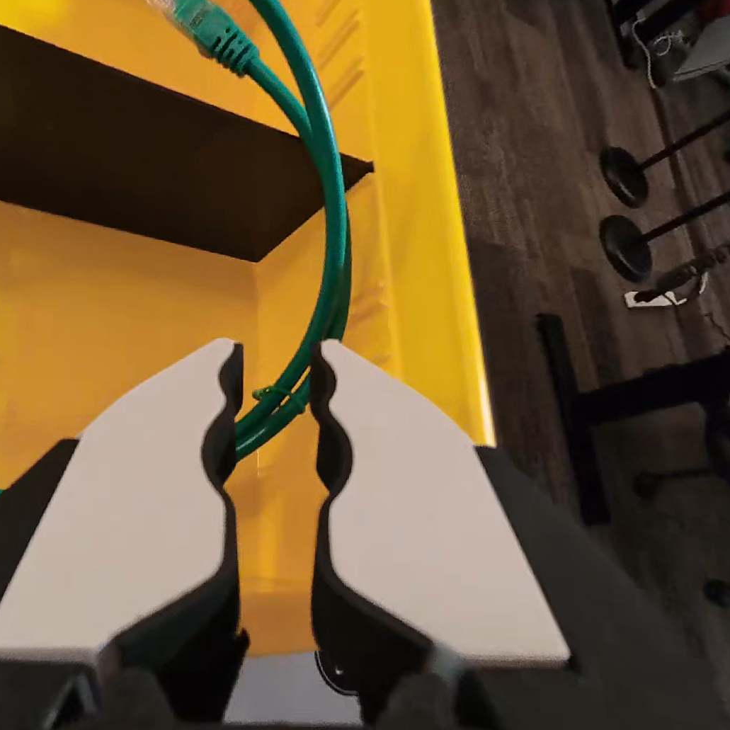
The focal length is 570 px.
The camera is separated from the point at (623, 423) by 69.3 inches.
The nearer to the camera, of the point at (476, 410) and the point at (299, 153), is the point at (476, 410).
The distance between the lens and the point at (578, 83) is 90.4 inches.
From the point at (722, 164) to the point at (404, 462) it is 130.3 inches.
The depth of the point at (722, 164) exceeds that of the point at (556, 697) by 110.6 inches.
